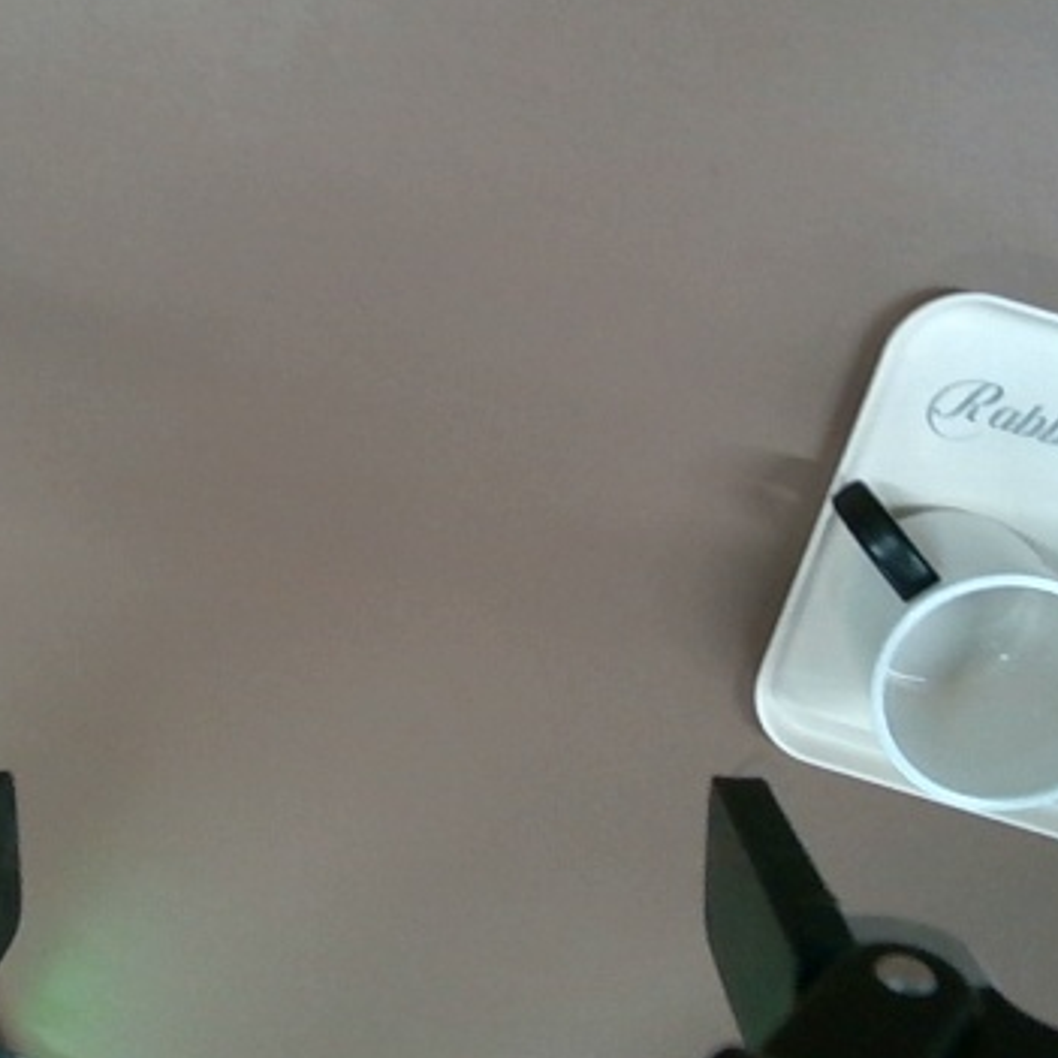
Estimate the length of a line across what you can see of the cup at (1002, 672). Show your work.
Physical size ≈ 11.3 cm
Edge pixels: (974, 516), (1027, 807)
Size in pixels = √((1027 − 974)² + (807 − 516)²) = 296 px
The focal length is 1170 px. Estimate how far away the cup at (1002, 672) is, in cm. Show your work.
Depth = focal length × physical size / size in pixels = 1170 × 11.3 / 296 = 44.7 cm
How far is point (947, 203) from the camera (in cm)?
47.2
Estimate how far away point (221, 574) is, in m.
0.549
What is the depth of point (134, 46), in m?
0.496
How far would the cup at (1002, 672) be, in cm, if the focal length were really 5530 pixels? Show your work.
Depth = focal length × physical size / size in pixels = 5530 × 11.3 / 296 = 211.1 cm
